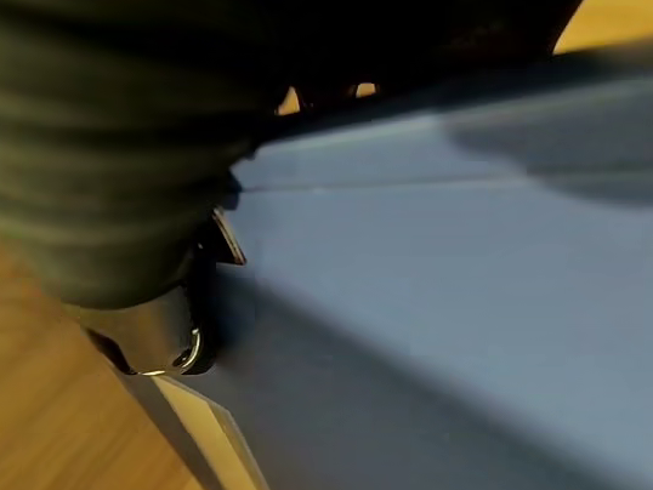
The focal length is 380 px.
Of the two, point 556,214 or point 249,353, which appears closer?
point 556,214

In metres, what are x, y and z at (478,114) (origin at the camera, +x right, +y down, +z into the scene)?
(0.018, -0.015, 0.047)

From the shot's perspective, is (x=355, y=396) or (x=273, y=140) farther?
(x=355, y=396)

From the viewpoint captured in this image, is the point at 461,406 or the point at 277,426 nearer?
the point at 461,406

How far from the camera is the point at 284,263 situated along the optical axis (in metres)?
0.08

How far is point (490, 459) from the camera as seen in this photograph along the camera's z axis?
0.07 metres

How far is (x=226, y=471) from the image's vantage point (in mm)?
186

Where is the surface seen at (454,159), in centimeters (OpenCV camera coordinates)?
(1.6, -1.1, 5.1)

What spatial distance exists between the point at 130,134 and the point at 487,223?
0.05m

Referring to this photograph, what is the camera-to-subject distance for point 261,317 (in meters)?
0.09

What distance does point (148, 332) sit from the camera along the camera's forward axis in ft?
0.29

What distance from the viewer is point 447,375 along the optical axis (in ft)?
0.21

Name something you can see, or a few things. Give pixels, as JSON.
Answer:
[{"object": "folder", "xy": [490, 307]}]

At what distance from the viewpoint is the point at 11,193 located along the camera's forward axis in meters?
0.06

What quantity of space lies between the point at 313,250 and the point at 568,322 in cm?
4.0

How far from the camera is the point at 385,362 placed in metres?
0.07

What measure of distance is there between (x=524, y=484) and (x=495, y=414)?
21 mm
